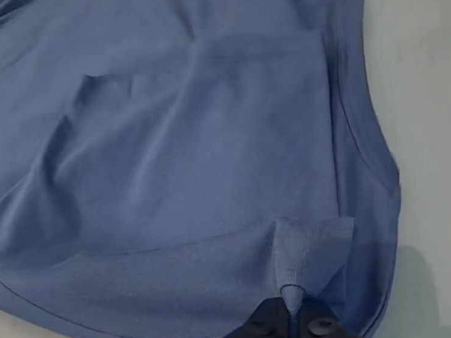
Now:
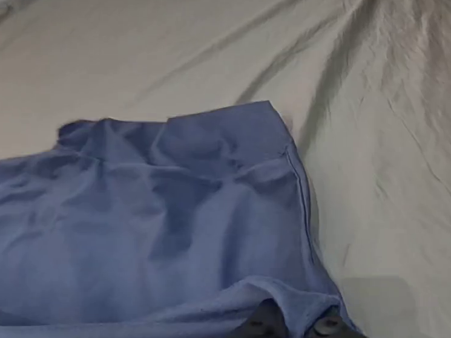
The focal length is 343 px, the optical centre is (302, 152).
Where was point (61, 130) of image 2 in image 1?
out of view
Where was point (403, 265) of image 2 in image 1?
out of view
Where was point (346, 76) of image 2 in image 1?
out of view
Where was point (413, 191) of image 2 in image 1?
out of view
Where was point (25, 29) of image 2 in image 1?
out of view
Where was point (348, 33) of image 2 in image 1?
out of view
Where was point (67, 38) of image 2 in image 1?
out of view
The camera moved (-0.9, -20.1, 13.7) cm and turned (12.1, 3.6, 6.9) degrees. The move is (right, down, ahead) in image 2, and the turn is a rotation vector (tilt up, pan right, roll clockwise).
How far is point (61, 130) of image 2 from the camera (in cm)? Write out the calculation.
In image 1: out of view, so can't triangulate
Depth by eye ≈ 27.5 cm
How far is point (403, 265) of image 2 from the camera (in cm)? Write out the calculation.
In image 1: out of view, so can't triangulate
Depth by eye ≈ 20.7 cm
